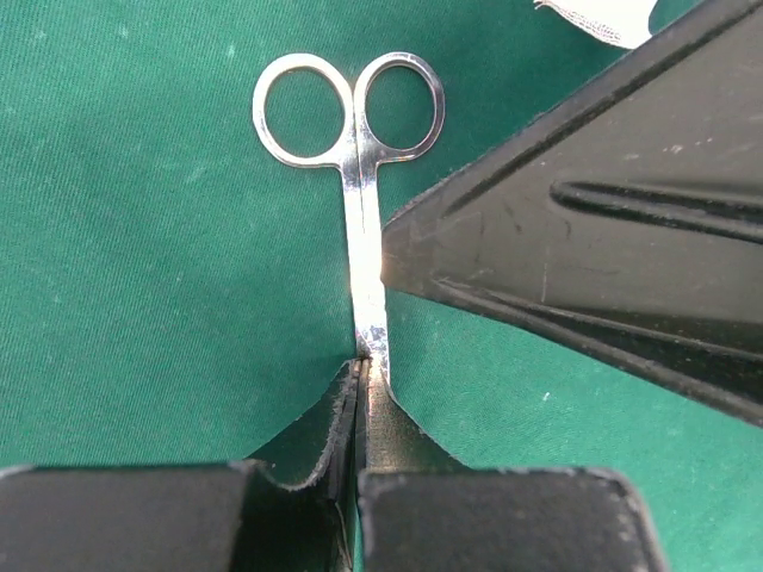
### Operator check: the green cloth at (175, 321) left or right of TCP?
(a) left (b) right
(a) left

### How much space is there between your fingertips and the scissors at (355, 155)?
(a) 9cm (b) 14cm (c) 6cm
(c) 6cm

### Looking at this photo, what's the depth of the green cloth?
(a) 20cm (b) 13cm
(b) 13cm

